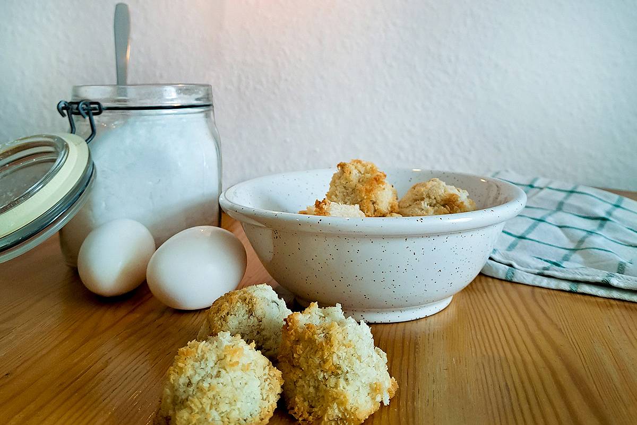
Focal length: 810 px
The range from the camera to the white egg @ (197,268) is 18.1 inches.
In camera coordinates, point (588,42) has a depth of 25.5 inches.
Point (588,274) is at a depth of 20.0 inches.
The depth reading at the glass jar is 20.6 inches.
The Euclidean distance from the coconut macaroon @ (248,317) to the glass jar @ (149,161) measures 6.6 inches.
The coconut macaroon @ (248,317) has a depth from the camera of 15.8 inches.
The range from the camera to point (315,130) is 27.5 inches.
